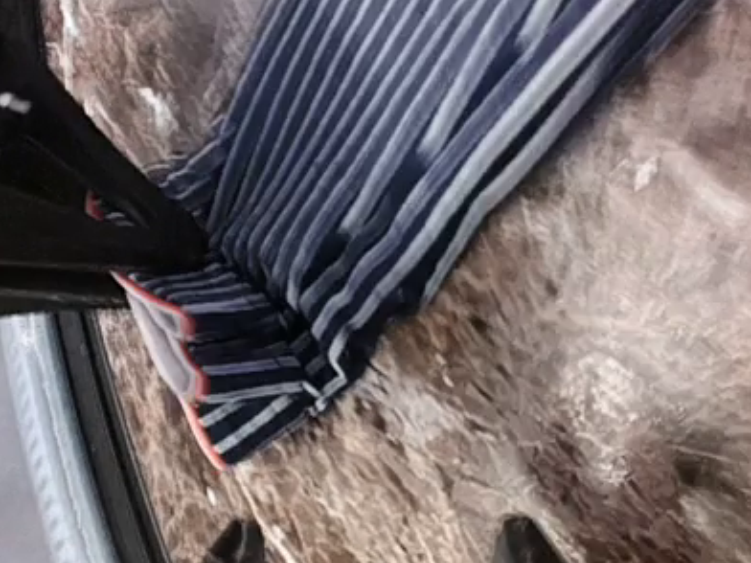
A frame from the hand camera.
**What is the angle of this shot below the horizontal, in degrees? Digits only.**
47

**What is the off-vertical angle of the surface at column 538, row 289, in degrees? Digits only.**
90

